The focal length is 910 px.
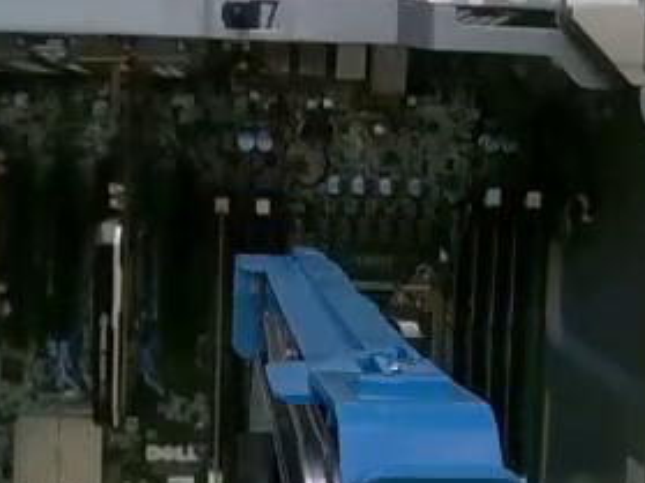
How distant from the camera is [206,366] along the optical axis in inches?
18.36

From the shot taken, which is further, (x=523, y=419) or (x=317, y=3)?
(x=523, y=419)

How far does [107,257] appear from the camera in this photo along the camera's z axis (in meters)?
0.386

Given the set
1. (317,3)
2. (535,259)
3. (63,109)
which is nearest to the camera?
(317,3)

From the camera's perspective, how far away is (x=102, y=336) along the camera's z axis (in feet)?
1.281

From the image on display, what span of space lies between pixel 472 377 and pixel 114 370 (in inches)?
7.50

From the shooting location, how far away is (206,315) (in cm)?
46.2

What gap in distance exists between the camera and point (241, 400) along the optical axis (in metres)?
0.471

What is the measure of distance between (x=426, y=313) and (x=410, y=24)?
19.7 cm

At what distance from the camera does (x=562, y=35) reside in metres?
0.329

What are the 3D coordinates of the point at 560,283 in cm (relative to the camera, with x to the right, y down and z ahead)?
(12.1, 2.1, 47.2)

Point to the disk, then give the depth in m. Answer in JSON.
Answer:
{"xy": [373, 481], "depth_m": 0.104}

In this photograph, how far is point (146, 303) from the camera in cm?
45.8

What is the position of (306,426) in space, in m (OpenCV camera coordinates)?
(-0.002, 0.026, 0.129)

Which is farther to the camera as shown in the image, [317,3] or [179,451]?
[179,451]

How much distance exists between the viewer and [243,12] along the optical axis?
30.2 centimetres

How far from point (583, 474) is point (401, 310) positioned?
11.5cm

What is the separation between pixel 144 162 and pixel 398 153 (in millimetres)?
129
